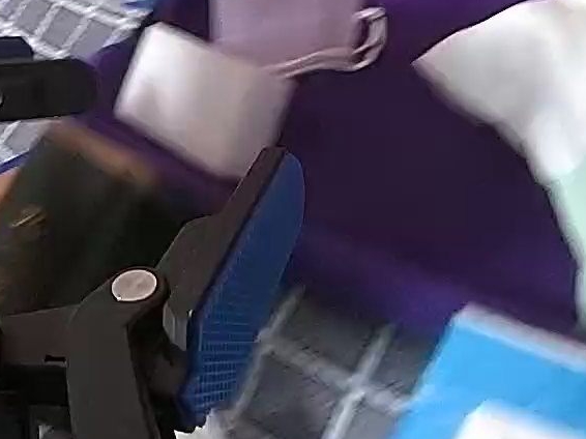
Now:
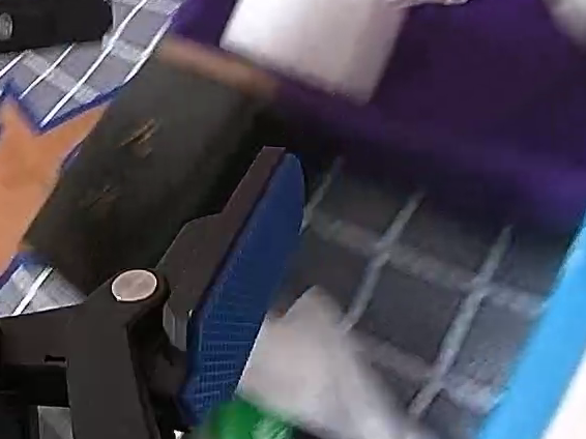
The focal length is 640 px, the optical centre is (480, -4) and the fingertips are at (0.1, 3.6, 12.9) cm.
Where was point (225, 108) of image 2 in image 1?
[106, 194]
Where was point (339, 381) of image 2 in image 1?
out of view
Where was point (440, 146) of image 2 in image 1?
[321, 238]
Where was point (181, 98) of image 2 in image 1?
[69, 179]
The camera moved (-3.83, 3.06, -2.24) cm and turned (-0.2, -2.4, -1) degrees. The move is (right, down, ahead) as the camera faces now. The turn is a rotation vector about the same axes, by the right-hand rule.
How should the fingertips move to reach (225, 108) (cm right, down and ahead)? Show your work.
Same point in image 1: (106, 194)
Lens distortion: too large to triangulate
Estimated depth ≈ 23.3 cm
Right of the camera ≈ -10.0 cm
Down from the camera ≈ 4.4 cm
From the fingertips = (right, down, depth) - fingertips = (-10.0, 4.4, 23.3) - (0.1, 3.6, 12.9) = (-10.1, 0.8, 10.4) cm
Between the fingers? no
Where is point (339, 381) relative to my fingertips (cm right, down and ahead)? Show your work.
Same point in image 1: out of view, so can't triangulate
Estimated depth ≈ 17.7 cm
Right of the camera ≈ -4.6 cm
Down from the camera ≈ 12.5 cm
From the fingertips = (right, down, depth) - fingertips = (-4.6, 12.5, 17.7) - (0.1, 3.6, 12.9) = (-4.7, 8.9, 4.8) cm
Between the fingers? no
